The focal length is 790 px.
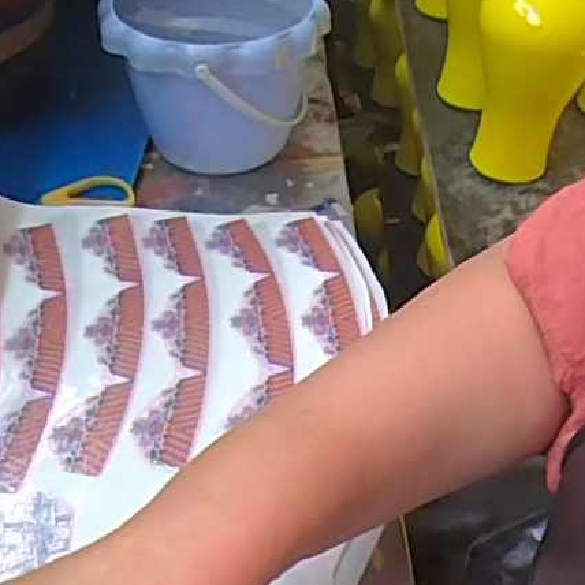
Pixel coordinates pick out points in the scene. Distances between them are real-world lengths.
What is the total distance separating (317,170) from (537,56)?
20.7 centimetres

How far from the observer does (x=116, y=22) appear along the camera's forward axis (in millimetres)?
539

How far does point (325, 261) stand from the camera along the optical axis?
0.541m

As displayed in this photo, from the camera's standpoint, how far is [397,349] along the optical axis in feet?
1.051

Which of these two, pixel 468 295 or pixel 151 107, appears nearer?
pixel 468 295

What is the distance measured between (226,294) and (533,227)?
0.219m

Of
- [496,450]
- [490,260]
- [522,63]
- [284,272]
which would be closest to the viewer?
[496,450]

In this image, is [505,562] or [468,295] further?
[505,562]

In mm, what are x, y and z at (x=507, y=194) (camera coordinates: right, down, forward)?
(198, -90, 739)

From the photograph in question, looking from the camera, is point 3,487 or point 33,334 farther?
point 33,334

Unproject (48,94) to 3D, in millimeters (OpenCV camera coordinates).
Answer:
(-203, -164, 665)

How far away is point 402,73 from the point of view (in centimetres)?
121.0

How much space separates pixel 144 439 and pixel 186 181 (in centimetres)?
25.3

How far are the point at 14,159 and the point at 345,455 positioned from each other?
484 millimetres

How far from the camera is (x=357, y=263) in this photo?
539 millimetres

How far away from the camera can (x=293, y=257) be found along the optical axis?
0.542m

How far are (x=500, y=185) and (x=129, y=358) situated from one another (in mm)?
427

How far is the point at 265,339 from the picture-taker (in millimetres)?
478

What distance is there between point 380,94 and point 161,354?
1082 mm

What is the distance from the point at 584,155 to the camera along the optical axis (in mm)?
803

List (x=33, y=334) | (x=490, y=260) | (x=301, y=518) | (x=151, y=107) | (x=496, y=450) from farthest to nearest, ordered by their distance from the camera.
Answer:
(x=151, y=107)
(x=33, y=334)
(x=490, y=260)
(x=496, y=450)
(x=301, y=518)

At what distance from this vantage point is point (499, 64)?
670 mm

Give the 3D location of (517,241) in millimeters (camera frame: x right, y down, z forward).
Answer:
(98, -22, 347)
